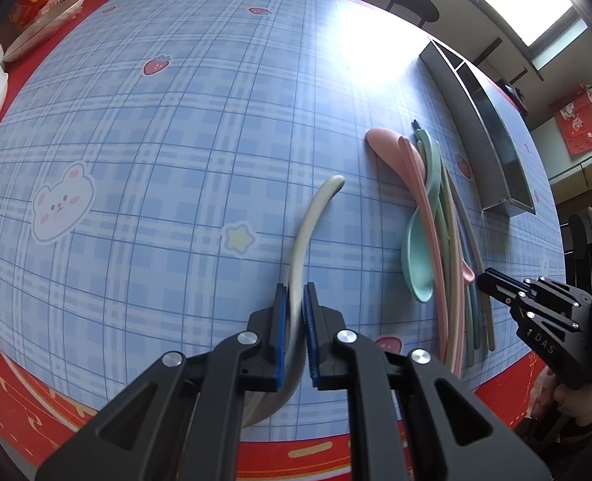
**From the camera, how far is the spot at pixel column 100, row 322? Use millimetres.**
101 mm.

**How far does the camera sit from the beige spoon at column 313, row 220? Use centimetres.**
14 cm.

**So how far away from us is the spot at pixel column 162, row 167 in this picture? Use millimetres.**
131 mm.

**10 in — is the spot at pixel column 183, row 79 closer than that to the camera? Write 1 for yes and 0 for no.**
1

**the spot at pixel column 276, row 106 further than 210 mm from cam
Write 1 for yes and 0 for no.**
0

